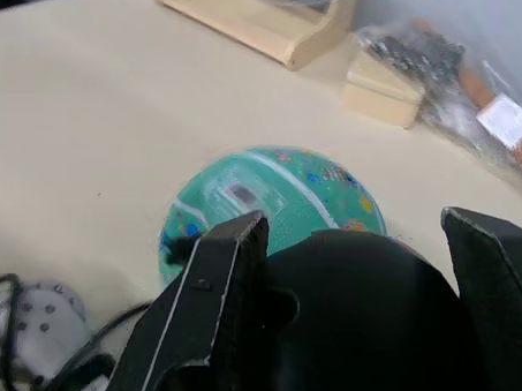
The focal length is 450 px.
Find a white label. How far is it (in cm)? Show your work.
Position in the image: (504, 118)
Edge pixels: (494, 135), (521, 107)
Apparent size = √((521 - 494)² + (135 - 107)²) = 39 px
Actual size ≈ 4.8 cm
Distance = focal length · actual size / apparent size = 450 · 4.8 / 39 = 55.4 cm
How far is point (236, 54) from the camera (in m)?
0.680
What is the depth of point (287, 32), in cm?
71.4
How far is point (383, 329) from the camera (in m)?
0.074
